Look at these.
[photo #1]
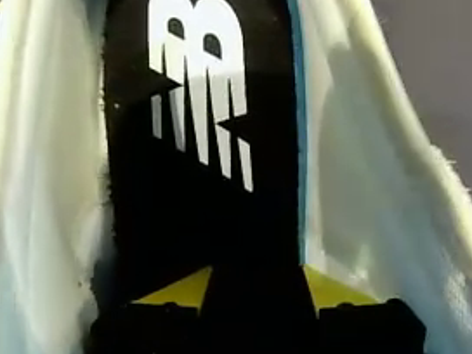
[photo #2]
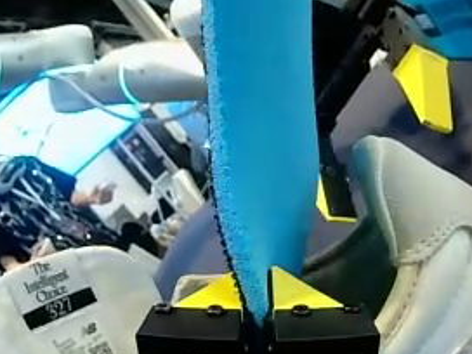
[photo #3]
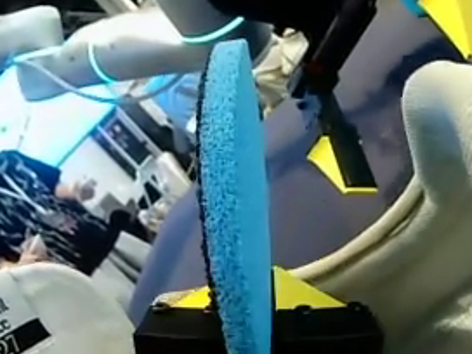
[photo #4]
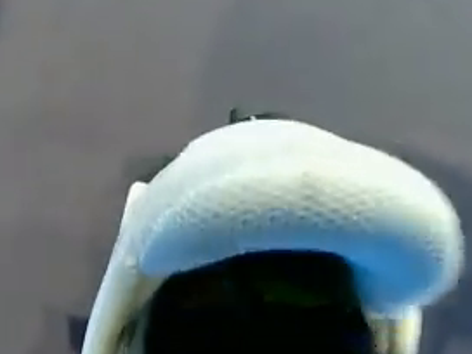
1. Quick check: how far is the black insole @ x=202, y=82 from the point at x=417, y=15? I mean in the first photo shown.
The 3D distance between the black insole @ x=202, y=82 and the point at x=417, y=15 comes to 11.4 cm.
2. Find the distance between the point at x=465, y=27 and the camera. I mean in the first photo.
The camera sees the point at x=465, y=27 at a depth of 14.3 cm.
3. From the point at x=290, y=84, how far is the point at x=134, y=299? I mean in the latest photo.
The Euclidean distance from the point at x=290, y=84 to the point at x=134, y=299 measures 13.0 cm.
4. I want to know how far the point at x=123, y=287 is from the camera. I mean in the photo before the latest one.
The point at x=123, y=287 lies at roughly 141.0 cm from the camera.
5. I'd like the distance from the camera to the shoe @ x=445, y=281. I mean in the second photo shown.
The shoe @ x=445, y=281 has a depth from the camera of 8.6 cm.
